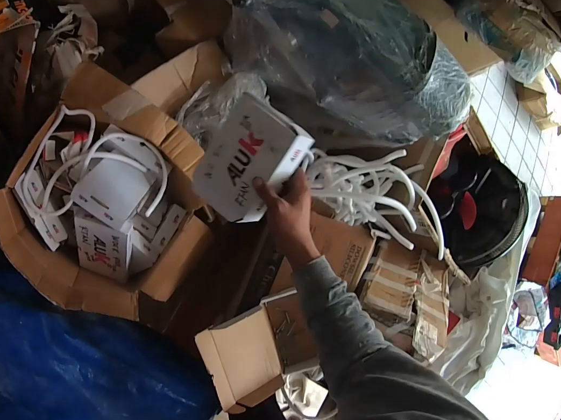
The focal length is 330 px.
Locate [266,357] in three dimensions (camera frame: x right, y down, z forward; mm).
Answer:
(-16, 308, 645)

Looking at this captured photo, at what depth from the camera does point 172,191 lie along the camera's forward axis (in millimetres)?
770

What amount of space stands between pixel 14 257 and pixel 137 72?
2.170 ft

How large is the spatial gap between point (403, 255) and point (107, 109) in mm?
784

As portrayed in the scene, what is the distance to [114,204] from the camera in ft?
1.96

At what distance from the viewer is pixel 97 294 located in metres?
0.59

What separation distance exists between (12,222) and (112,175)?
0.25 meters

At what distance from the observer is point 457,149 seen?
115.5 cm

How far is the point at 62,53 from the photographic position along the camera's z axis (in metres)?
0.57

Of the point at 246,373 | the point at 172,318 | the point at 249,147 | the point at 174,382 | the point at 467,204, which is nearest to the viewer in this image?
the point at 249,147

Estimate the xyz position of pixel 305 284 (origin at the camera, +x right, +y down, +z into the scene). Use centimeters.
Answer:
(4.0, 11.0, 48.2)

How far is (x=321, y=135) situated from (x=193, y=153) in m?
0.61

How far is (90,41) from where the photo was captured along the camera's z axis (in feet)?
2.10

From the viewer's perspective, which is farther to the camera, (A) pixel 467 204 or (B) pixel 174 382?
(A) pixel 467 204

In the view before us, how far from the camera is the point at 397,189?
2.453 feet

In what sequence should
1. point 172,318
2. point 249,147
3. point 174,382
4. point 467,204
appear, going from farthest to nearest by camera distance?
1. point 467,204
2. point 172,318
3. point 174,382
4. point 249,147

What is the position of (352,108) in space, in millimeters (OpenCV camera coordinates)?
(146, -191, 612)

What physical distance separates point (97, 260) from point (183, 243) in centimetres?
21.3

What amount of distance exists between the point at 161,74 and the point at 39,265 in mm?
515

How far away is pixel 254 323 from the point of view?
635 mm

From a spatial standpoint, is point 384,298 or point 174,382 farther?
point 174,382

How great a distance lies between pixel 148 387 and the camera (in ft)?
2.05
